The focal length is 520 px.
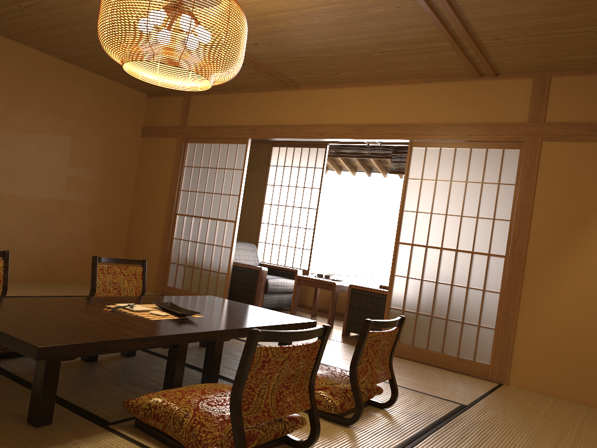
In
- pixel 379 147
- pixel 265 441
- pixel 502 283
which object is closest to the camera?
pixel 265 441

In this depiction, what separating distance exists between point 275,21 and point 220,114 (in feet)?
7.33

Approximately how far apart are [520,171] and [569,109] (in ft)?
1.88

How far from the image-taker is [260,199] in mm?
7724

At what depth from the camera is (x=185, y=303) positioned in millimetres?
3510

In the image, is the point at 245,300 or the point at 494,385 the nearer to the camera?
the point at 494,385

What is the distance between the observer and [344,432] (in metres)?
2.49

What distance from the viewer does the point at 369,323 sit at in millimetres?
2555

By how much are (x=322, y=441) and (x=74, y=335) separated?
46.1 inches

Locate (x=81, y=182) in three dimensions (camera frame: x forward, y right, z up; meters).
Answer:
(6.11, -2.57, 0.61)

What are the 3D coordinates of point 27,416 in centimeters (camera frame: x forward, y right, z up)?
(208, -109, -73)

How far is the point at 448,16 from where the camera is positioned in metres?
3.42

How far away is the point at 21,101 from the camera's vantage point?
5.44 m

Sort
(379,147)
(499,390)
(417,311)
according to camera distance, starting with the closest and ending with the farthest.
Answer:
1. (499,390)
2. (417,311)
3. (379,147)

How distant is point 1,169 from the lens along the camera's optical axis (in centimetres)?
535

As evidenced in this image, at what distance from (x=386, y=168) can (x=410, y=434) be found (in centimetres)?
622

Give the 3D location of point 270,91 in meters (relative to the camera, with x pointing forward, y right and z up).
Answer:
(5.63, -0.30, 1.55)

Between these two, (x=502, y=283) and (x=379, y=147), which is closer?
(x=502, y=283)

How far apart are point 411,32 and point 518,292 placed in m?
2.15

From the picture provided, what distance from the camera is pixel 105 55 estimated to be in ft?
17.6

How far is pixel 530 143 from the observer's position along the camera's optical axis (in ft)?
13.5

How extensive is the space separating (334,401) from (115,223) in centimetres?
479

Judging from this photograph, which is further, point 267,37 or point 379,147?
point 379,147
